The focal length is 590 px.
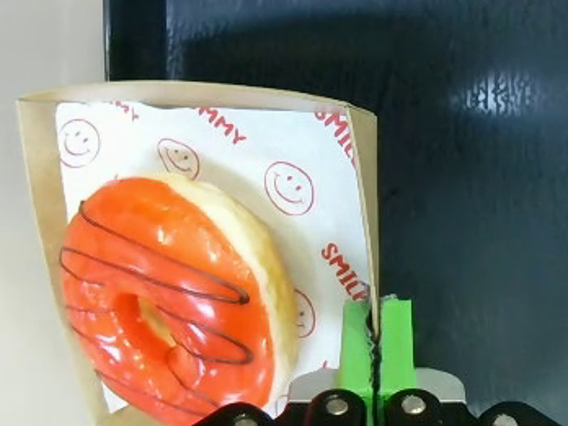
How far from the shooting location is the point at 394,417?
10.3cm

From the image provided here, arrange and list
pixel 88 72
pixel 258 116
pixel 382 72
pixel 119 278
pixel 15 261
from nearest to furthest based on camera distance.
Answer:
pixel 258 116 < pixel 119 278 < pixel 382 72 < pixel 88 72 < pixel 15 261

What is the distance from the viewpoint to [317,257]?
0.168m

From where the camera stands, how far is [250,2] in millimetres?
246

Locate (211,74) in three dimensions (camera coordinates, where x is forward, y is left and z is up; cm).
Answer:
(26.1, 3.4, 6.2)

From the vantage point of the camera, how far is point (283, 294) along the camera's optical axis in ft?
0.555

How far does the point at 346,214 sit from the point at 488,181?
119mm

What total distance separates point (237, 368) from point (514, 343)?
0.169 m

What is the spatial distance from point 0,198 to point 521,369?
0.302 metres

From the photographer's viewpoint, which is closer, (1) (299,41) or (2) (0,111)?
(1) (299,41)

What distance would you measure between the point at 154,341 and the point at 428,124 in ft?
0.476

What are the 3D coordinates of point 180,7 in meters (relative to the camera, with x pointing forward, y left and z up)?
(0.252, 0.048, 0.091)

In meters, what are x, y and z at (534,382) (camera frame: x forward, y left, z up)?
(0.287, -0.130, -0.093)

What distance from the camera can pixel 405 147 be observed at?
255 millimetres

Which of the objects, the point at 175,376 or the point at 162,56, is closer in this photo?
the point at 175,376

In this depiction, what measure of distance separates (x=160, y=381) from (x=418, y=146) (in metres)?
0.146

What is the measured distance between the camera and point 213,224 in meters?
0.164

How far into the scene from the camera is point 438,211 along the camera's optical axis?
26.2 cm

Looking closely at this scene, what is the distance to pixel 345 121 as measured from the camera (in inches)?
5.96

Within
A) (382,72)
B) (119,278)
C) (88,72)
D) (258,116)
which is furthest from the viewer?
(88,72)

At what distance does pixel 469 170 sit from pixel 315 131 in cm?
12.2

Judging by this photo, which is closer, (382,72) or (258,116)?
(258,116)

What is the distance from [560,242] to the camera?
10.08 inches
